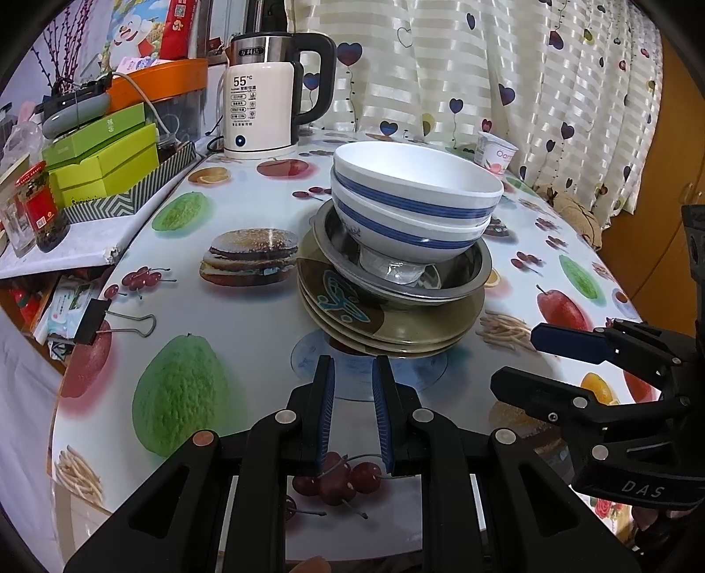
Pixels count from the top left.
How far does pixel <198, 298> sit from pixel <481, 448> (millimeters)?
217 millimeters
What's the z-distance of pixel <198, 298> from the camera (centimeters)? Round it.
20 centimeters
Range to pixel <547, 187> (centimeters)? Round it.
66 centimeters
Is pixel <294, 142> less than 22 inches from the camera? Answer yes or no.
yes
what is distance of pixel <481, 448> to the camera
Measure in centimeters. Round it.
7 centimeters
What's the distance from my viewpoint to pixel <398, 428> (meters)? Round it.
0.08 meters
